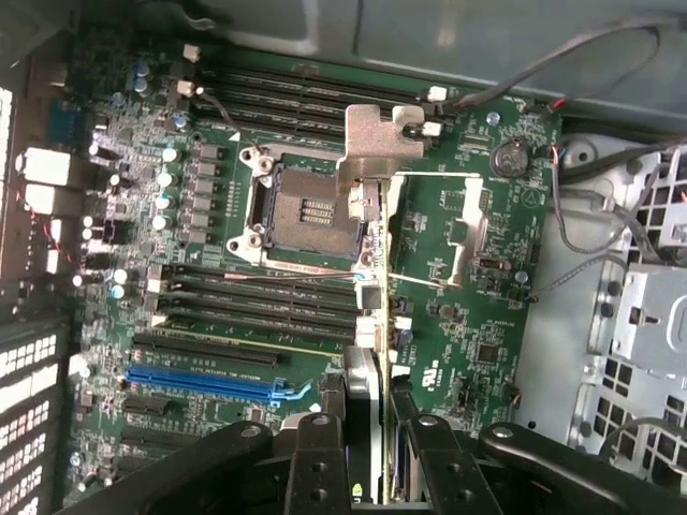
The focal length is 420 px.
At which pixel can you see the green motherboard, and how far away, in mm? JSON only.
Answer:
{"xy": [483, 279], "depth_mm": 267}

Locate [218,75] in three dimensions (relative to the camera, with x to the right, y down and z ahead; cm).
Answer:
(-7.5, -11.3, 25.4)

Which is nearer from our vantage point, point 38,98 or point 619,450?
point 38,98

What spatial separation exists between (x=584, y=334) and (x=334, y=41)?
0.817ft

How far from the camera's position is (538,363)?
0.29 m

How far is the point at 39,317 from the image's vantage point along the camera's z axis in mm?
246

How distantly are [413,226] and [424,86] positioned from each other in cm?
8.5

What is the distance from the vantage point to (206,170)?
0.26 meters

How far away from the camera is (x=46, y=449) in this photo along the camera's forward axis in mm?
259

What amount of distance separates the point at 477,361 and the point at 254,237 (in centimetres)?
16.1

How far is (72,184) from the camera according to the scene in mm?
236

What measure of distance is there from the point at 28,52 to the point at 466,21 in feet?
0.70

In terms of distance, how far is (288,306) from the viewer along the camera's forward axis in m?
0.26

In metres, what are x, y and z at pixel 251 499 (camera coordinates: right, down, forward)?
(-0.020, 0.053, 0.094)

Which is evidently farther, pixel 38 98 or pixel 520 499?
pixel 38 98

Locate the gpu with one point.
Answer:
(373, 225)

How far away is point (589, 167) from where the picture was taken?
275mm

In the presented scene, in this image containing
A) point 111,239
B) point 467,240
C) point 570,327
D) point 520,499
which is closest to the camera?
point 520,499

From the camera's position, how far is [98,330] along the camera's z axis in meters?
0.27

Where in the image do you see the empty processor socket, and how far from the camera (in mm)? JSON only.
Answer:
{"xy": [306, 209], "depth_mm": 260}
